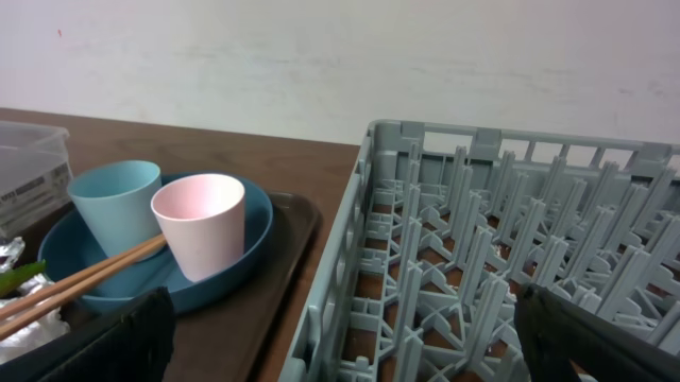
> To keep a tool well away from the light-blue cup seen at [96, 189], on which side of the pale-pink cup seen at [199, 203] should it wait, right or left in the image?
right
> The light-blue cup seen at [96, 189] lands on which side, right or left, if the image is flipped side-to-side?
right
